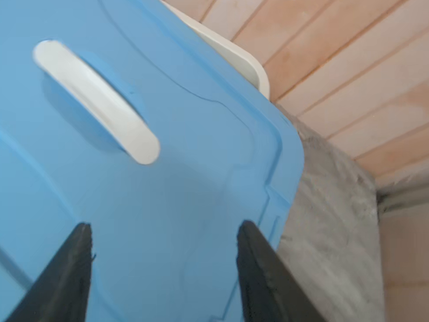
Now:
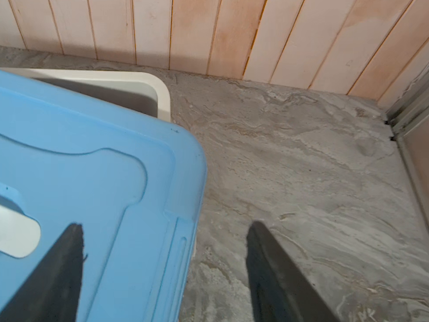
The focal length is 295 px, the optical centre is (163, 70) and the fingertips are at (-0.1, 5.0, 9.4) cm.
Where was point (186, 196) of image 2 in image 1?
[289, 182]
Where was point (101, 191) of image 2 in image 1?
[215, 140]
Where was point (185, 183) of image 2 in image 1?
[285, 170]
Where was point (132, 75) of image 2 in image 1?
[236, 49]
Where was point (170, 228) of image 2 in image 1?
[270, 203]
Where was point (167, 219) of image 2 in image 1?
[268, 194]
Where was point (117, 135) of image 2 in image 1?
[234, 98]
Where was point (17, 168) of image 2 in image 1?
[142, 79]
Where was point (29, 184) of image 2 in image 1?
[154, 100]
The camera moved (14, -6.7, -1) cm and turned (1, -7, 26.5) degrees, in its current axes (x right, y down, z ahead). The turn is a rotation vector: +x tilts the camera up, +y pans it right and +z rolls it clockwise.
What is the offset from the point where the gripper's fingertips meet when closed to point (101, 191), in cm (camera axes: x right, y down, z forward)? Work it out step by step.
In image 1: (215, 140)
Lens distortion: small
With the camera's turn undone = (215, 140) rotated by (-1, 7, -26.5) degrees = (281, 108)
Parallax in x = 281 - 101 = 180 px
Pixels from centre = 281 - 163 = 118 px
Depth = (focal length · move right - pixels from centre · move ahead) / parallax = (295 · 14 - 118 · (-1)) / 180 = (4130 - (-118)) / 180 = 4248 / 180 = 23.6 cm
Right of the camera ≈ -5.0 cm
Down from the camera ≈ 9.1 cm
Offset = (right, down, depth) - fingertips = (-5.0, 9.1, 23.6) - (-0.1, 5.0, 9.4) = (-4.9, 4.1, 14.2) cm
Would closing now pinch that exact spot? no
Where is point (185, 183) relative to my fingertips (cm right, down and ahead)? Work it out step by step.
In image 1: (285, 170)
Lens distortion: small
With the camera's turn undone = (285, 170) rotated by (-1, 7, -26.5) degrees = (366, 104)
Parallax in x = 366 - 185 = 181 px
Pixels from centre = 366 - 163 = 203 px
Depth = (focal length · move right - pixels from centre · move ahead) / parallax = (295 · 14 - 203 · (-1)) / 181 = (4130 - (-203)) / 181 = 4333 / 181 = 23.9 cm
Right of the camera ≈ 1.8 cm
Down from the camera ≈ 8.6 cm
Offset = (right, down, depth) - fingertips = (1.8, 8.6, 23.9) - (-0.1, 5.0, 9.4) = (1.9, 3.6, 14.5) cm
Would closing now pinch that exact spot? no
